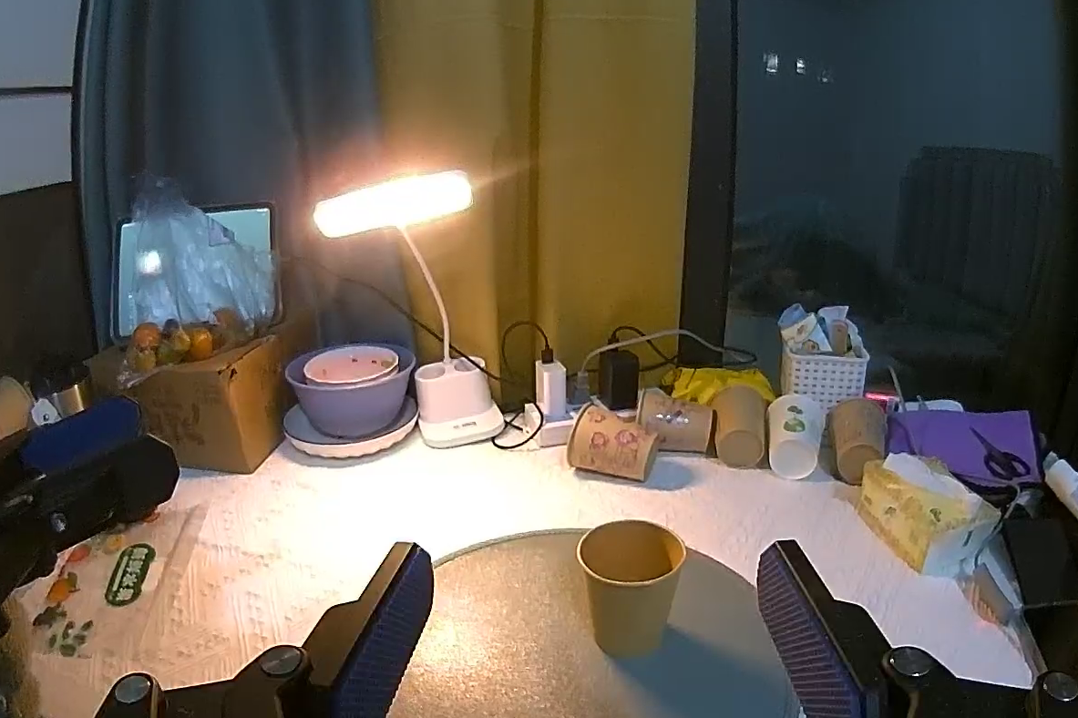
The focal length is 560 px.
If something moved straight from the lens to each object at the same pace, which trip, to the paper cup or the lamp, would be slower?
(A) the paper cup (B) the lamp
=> B
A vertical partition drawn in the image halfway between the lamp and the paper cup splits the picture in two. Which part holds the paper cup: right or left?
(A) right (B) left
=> A
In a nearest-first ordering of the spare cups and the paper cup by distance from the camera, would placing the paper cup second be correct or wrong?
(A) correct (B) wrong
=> B
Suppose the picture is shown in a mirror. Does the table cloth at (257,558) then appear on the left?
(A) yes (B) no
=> B
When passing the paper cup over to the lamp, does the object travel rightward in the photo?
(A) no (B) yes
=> A
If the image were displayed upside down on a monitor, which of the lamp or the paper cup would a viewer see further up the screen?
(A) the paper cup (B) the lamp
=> A
